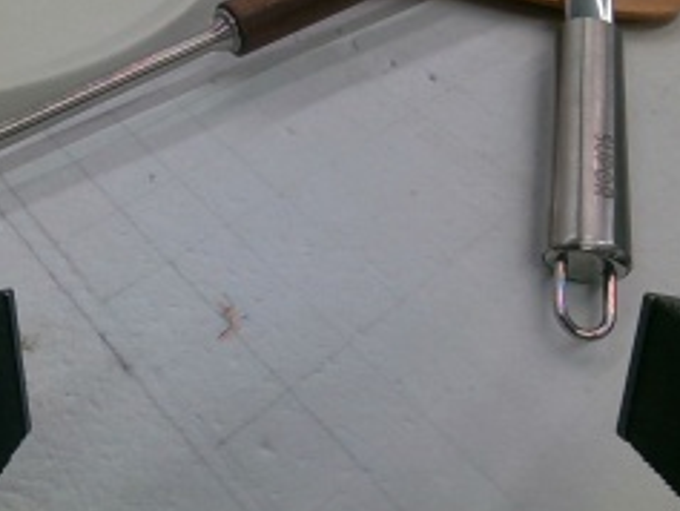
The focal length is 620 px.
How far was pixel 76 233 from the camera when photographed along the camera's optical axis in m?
0.158

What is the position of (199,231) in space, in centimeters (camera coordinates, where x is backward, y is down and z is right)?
(-16.4, -0.7, -3.8)

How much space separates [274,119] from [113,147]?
5.0 centimetres

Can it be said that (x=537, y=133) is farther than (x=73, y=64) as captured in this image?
Yes

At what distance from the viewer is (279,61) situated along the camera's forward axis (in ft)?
0.707

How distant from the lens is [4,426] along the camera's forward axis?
0.082 meters

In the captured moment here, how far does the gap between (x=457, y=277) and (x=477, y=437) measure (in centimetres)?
4.4

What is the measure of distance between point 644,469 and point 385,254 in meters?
0.076

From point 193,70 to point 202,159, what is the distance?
0.043 m

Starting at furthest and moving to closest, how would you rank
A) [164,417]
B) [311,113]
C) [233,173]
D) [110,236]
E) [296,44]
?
[296,44], [311,113], [233,173], [110,236], [164,417]

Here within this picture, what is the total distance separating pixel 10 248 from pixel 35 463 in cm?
6.0

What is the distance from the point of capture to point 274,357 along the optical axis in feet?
0.475

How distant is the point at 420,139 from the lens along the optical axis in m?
0.199

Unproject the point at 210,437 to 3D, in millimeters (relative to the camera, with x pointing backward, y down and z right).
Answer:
(-130, 39, -28)

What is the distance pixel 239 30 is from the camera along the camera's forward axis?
0.188 m

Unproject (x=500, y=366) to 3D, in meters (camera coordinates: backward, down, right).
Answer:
(-0.153, 0.026, 0.038)

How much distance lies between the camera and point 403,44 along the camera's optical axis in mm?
230

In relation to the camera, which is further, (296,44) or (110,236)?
(296,44)

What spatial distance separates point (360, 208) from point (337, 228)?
1.0 cm

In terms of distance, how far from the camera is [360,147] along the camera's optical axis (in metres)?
0.193

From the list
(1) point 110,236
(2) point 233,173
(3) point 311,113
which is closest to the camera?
(1) point 110,236

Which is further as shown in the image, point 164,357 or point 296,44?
point 296,44

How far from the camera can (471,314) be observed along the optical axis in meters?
0.161
